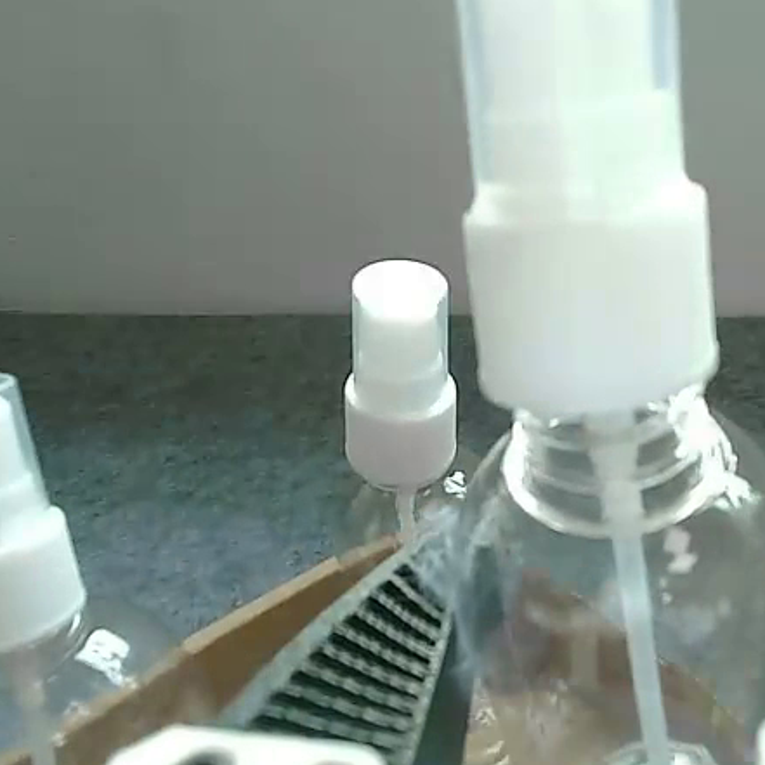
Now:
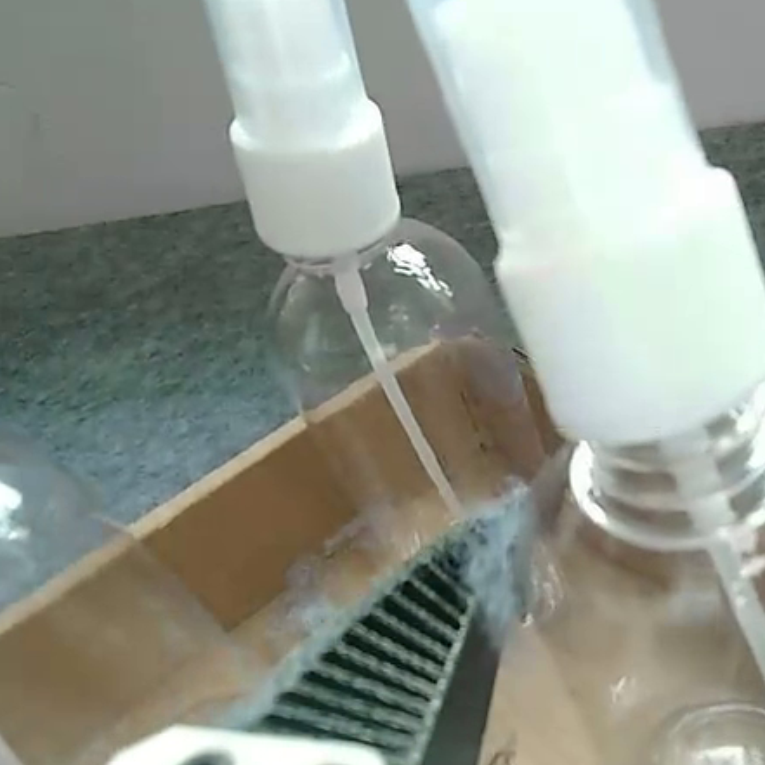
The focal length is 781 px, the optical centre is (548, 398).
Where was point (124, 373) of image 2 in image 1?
[139, 474]
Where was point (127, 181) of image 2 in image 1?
[158, 284]
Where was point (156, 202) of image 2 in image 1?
[181, 305]
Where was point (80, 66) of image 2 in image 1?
[137, 184]
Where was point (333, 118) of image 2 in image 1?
[429, 397]
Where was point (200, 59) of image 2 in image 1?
[249, 197]
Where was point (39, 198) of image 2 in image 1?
[69, 286]
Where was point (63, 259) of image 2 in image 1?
[84, 346]
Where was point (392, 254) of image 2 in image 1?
[448, 480]
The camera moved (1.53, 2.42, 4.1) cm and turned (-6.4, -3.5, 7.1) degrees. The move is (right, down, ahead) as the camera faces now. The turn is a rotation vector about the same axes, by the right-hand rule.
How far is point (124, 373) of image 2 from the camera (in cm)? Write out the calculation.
Match in image 1: (139, 474)
Lens distortion: small
Corrected for the turn = (139, 474) rotated by (6.4, 3.5, -7.1) degrees = (207, 431)
Parallax in x = 207 - 124 = 83 px
Pixels from centre = 207 - 548 = -341 px
Depth = (focal length * move right - pixels from centre * move ahead) / parallax = (781 * 1.53 - (-341) * 4.1) / 83 = (1194.93 - (-1398.1)) / 83 = 2593.03 / 83 = 31.2 cm
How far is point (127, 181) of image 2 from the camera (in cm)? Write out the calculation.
Match in image 1: (158, 284)
Lens distortion: small
Corrected for the turn = (158, 284) rotated by (6.4, 3.5, -7.1) degrees = (193, 244)
Parallax in x = 193 - 127 = 66 px
Pixels from centre = 193 - 548 = -355 px
Depth = (focal length * move right - pixels from centre * move ahead) / parallax = (781 * 1.53 - (-355) * 4.1) / 66 = (1194.93 - (-1455.5)) / 66 = 2650.43 / 66 = 40.2 cm
